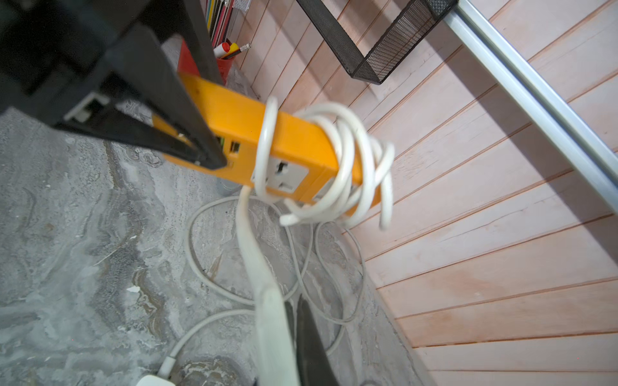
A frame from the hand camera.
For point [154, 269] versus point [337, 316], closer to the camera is point [154, 269].
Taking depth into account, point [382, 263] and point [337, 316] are 6.6 inches apart.
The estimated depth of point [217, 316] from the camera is 11.0 inches.
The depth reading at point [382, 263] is 19.5 inches.
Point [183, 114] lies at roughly 3.7 inches from the camera.
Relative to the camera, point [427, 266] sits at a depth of 17.1 inches.
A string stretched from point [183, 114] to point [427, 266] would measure 19.5 inches.
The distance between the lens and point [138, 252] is 11.2 inches.
